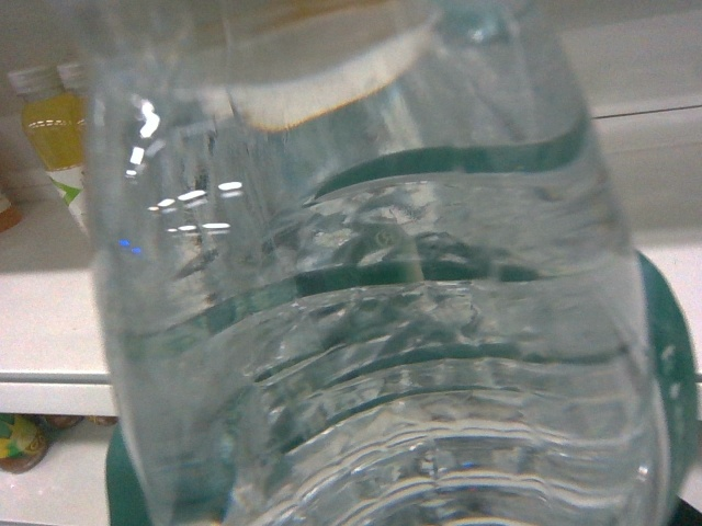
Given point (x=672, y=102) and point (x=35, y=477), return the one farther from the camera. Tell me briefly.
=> I'd go with point (x=35, y=477).
